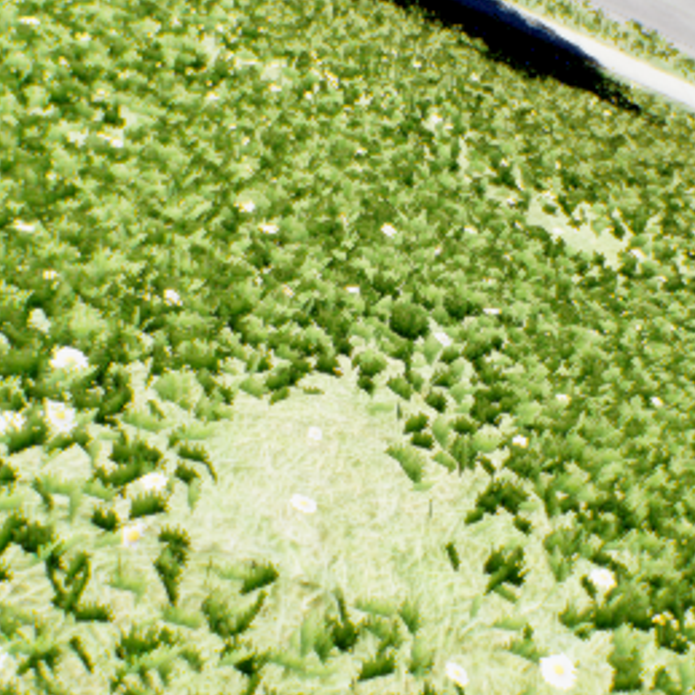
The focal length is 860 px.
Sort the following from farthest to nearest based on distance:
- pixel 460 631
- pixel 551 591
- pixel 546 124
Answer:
pixel 546 124 > pixel 551 591 > pixel 460 631

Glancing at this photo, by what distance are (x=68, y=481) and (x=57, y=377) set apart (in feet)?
1.40

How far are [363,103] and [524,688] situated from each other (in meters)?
4.56

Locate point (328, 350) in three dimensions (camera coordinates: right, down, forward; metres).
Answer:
(-0.06, 0.01, 3.04)

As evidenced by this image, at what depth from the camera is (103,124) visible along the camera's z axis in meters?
3.84

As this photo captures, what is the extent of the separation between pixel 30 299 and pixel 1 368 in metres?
0.36

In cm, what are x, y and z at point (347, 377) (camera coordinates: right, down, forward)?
(1, 10, 303)

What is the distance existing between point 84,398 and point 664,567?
1807 mm

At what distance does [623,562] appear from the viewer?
2717mm

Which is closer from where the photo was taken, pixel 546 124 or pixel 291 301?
pixel 291 301

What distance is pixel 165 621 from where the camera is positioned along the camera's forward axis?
6.54 feet

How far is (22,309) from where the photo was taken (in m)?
2.69

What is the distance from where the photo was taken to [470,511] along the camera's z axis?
8.48 feet

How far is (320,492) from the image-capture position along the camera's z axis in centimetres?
250

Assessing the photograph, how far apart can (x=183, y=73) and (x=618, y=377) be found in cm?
297

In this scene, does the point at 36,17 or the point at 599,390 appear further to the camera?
the point at 36,17

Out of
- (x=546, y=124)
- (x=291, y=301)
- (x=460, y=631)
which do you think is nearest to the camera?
(x=460, y=631)

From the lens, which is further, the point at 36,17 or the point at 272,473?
the point at 36,17

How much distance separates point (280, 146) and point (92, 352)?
7.40 ft

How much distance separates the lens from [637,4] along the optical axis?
16.4m

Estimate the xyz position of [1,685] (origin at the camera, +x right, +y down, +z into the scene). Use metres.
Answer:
(-0.65, 0.64, 1.70)

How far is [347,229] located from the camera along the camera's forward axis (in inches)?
150

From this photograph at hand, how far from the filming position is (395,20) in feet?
28.8
